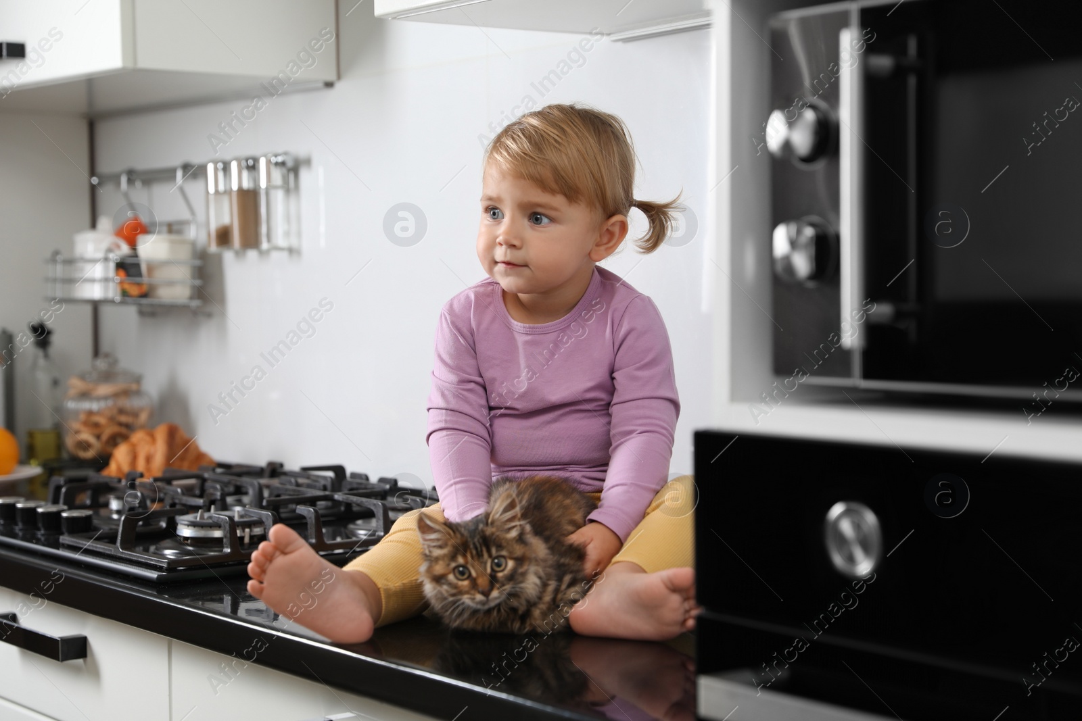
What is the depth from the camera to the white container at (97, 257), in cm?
202.7
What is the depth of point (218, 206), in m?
1.890
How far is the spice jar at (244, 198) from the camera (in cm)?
185.6
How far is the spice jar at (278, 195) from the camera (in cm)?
186.4
